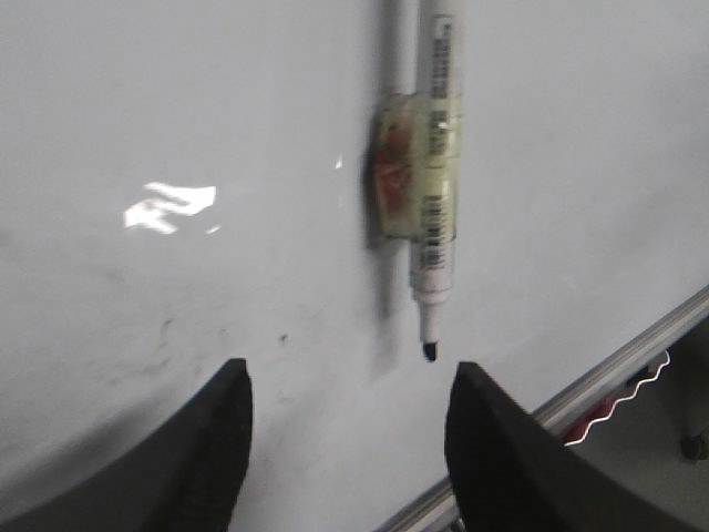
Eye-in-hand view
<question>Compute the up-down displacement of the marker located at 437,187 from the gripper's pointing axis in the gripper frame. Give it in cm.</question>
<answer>up 3.0</answer>
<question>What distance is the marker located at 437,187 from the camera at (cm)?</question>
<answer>16.4</answer>
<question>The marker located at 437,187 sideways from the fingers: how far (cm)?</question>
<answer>right 2.6</answer>
